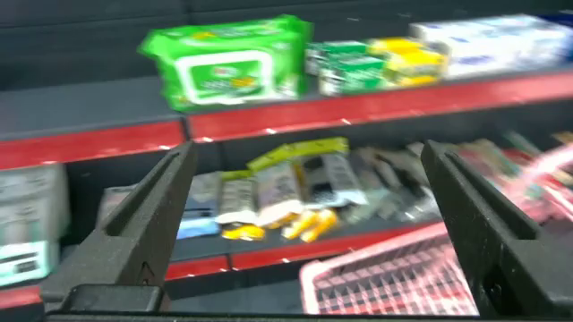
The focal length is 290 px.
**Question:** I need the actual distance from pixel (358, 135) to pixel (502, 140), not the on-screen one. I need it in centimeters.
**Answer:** 47.4 cm

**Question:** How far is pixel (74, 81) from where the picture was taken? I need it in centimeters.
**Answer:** 52.6 cm

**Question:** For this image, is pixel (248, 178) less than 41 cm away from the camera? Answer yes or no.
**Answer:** no

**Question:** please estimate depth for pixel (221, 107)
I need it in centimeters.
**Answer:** 41.5 cm

